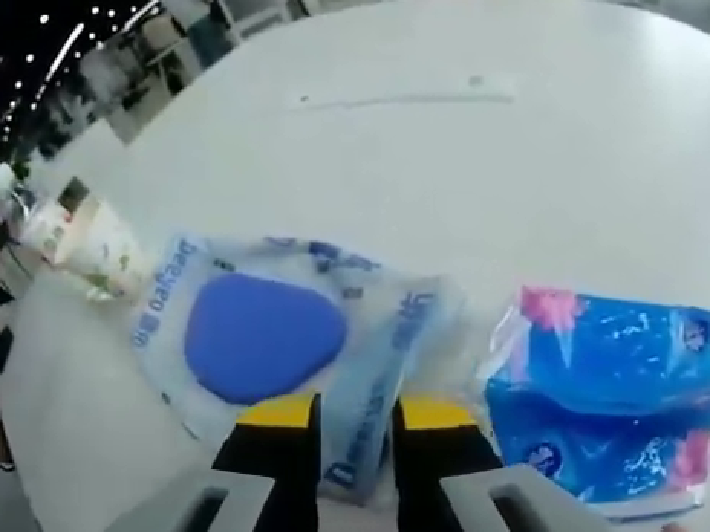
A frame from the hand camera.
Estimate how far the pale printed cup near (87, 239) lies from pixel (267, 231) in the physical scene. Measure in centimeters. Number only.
14.4
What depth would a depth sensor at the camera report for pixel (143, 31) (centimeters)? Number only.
310.8
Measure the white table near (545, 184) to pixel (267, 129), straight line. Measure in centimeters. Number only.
28.9
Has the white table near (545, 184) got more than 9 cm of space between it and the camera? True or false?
True
